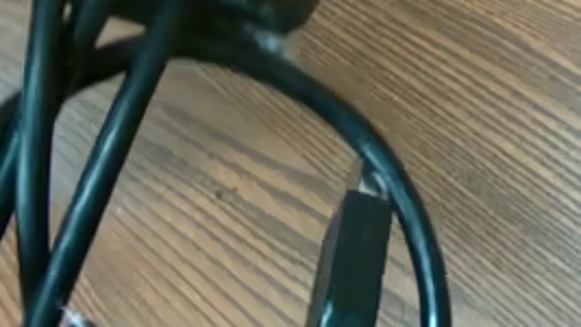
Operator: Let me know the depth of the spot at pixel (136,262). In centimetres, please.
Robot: 36cm.
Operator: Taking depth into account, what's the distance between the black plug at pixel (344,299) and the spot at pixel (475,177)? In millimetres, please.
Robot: 175mm.
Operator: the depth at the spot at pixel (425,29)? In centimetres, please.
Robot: 29cm.
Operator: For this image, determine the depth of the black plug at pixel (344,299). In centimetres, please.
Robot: 10cm.
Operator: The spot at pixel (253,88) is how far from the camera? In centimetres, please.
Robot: 34cm.
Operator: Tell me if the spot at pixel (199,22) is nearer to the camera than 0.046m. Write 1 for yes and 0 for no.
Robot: 0
